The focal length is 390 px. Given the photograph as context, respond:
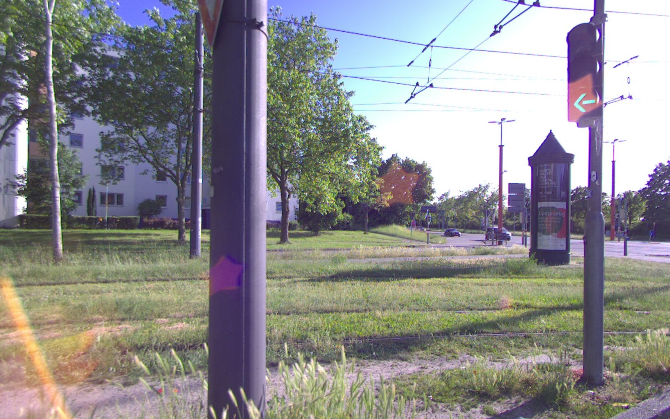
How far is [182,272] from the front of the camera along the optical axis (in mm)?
9734

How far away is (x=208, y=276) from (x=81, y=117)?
125 ft

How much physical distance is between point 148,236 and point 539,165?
2472 centimetres

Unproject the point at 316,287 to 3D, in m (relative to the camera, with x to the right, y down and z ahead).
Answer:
(-0.39, 1.57, 7.96)

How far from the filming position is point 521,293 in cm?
846

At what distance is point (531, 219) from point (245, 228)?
55.0 feet

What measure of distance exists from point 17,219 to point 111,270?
31086 mm

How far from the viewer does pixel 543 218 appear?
16.0 meters

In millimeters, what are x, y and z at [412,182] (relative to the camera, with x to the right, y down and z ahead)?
(12463, -4222, 62749)

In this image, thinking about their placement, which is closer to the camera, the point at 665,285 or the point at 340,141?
the point at 665,285

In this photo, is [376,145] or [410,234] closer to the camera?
[376,145]

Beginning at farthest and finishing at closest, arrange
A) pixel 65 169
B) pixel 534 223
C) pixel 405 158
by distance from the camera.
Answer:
pixel 405 158 → pixel 65 169 → pixel 534 223

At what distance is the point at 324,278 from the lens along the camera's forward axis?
382 inches

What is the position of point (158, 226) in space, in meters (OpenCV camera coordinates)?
(-15.95, 1.50, 34.49)

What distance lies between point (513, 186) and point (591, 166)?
42.9 metres

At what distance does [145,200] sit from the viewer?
39797mm

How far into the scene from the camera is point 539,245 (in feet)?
52.7

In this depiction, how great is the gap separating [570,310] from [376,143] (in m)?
21.5

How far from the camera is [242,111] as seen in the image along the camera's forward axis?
2054 millimetres

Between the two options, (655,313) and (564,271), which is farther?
(564,271)

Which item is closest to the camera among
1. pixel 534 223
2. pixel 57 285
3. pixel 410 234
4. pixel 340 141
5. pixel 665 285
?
pixel 57 285

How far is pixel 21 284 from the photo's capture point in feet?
25.2

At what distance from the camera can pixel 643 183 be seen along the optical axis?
7682 cm
